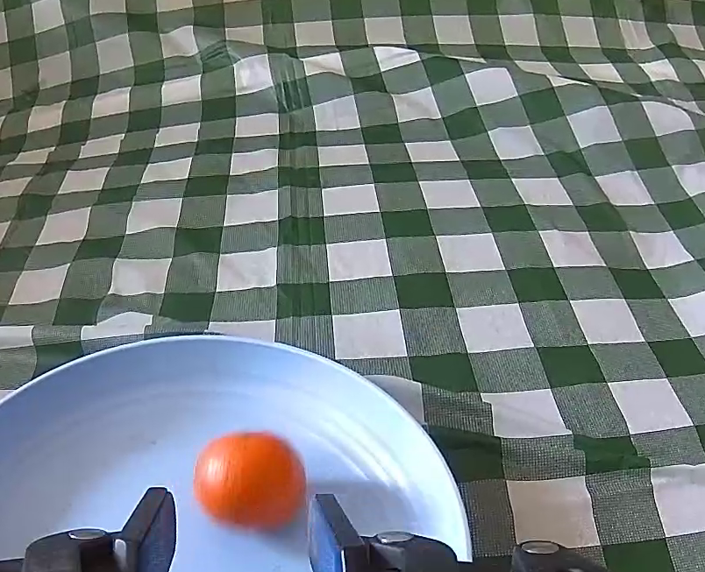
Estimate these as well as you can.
<question>I'd like the distance from the camera to the spot at pixel <367, 341>.</question>
<answer>roughly 31.2 centimetres</answer>
<question>Hey, which is nearer the camera, the spot at pixel <417, 451> or the spot at pixel <107, 372>?</question>
<answer>the spot at pixel <417, 451></answer>
<question>camera to the plate at <39, 458> distance pls</question>
<answer>roughly 24.0 centimetres</answer>
<question>Quick one: depth of the spot at pixel <526, 166>?</question>
<answer>roughly 43.6 centimetres</answer>
